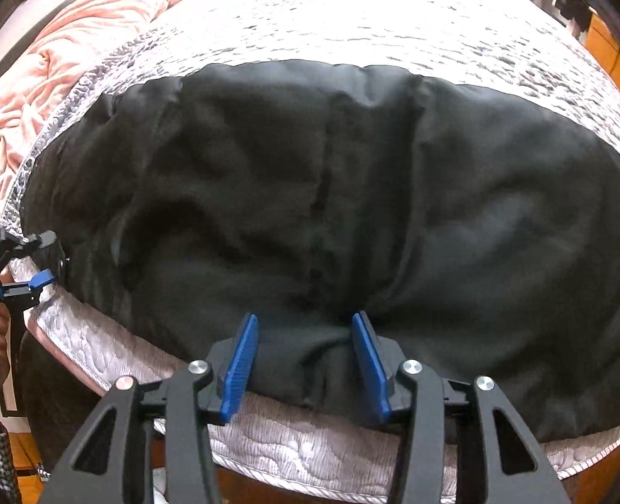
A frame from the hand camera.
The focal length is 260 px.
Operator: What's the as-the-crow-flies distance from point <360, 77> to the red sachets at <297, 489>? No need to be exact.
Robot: I don't see any red sachets in this image.
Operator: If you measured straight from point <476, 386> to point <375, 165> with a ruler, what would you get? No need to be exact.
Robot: 11 cm
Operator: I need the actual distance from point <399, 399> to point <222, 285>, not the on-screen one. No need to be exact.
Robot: 11 cm
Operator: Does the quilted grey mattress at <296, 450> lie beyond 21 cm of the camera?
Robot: No
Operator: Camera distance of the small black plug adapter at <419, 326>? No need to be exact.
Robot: I can't spot any small black plug adapter.
